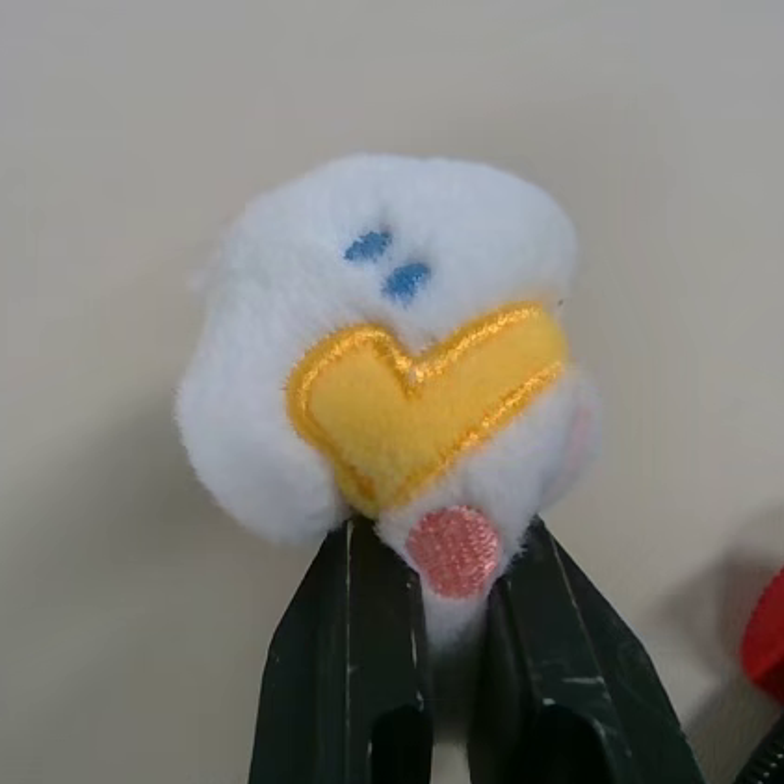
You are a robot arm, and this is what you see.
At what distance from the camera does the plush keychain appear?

0.074 meters

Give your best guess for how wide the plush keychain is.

0.047 meters

